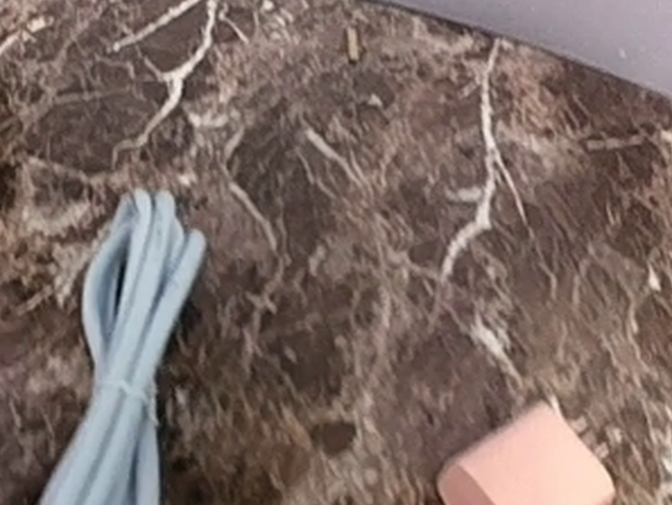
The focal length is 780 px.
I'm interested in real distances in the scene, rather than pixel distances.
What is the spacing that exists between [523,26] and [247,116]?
0.239 m

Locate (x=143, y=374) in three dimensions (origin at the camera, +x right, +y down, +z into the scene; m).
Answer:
(-0.060, 0.038, 0.234)

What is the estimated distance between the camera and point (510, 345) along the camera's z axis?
0.304 meters

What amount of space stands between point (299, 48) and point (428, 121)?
0.284 ft

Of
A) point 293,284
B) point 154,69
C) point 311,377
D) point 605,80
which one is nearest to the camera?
point 311,377

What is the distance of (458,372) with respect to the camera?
29.2cm

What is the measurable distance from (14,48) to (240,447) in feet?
0.908

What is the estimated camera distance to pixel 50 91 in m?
0.380

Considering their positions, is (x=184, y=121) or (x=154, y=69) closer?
(x=184, y=121)

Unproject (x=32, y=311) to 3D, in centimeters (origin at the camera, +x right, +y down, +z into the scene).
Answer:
(-11.8, 2.2, 28.8)

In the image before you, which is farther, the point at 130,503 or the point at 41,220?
the point at 41,220

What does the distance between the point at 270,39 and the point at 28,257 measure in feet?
0.638

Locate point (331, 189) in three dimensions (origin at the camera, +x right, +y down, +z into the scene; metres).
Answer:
(-0.002, -0.028, 0.350)

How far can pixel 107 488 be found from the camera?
0.681ft

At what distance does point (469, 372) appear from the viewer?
0.293 m

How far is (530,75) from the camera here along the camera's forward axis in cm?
43.3

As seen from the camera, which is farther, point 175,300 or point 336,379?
point 336,379

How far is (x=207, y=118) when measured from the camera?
1.231 ft

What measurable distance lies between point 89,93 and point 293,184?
12.2 centimetres

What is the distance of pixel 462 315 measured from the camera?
310 mm

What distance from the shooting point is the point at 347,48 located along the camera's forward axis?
0.429 metres

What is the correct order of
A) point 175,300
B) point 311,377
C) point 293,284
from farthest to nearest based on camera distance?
point 293,284 > point 311,377 > point 175,300

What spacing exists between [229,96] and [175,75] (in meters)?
0.034
